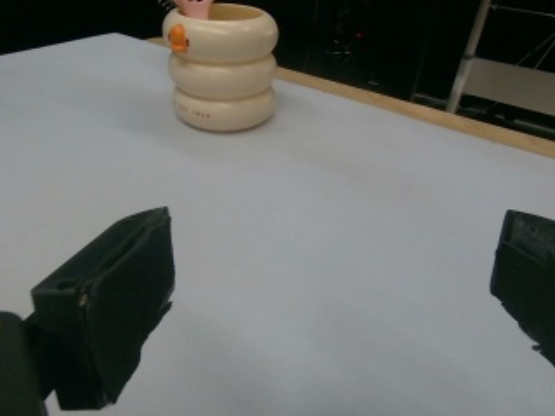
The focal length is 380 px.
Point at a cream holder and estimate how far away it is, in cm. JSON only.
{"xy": [222, 65], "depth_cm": 32.3}
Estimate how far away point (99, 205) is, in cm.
26.5
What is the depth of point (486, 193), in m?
0.307
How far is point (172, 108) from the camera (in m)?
0.401
